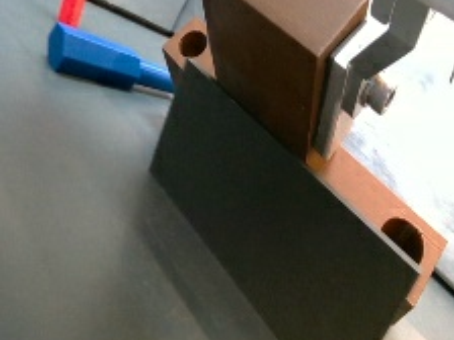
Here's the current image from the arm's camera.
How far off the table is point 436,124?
approximately 0.100 meters
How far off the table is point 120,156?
approximately 0.000 meters
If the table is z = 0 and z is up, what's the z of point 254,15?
approximately 0.076 meters
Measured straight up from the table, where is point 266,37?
approximately 0.073 meters
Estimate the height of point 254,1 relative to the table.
approximately 0.080 meters
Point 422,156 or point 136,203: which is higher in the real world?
point 422,156
